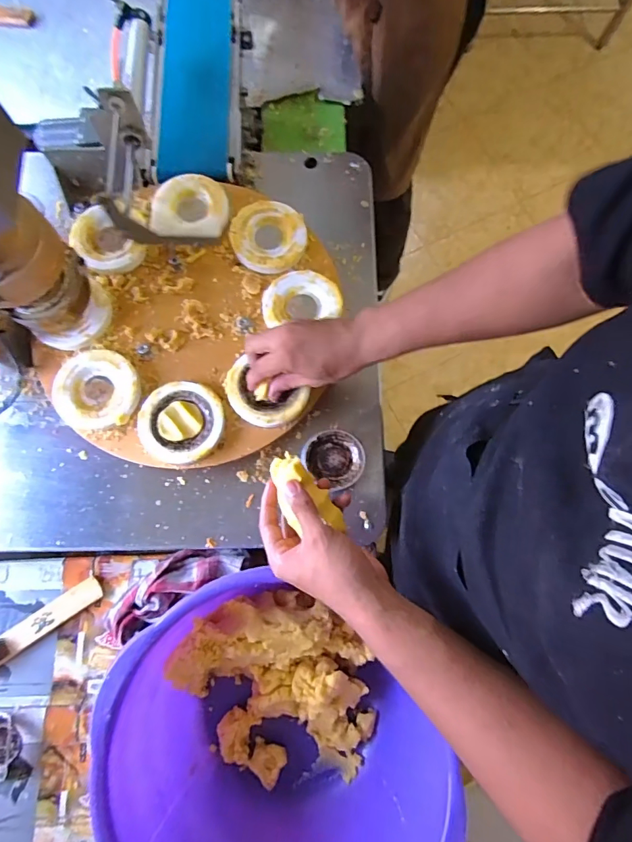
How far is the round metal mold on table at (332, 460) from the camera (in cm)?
58.6
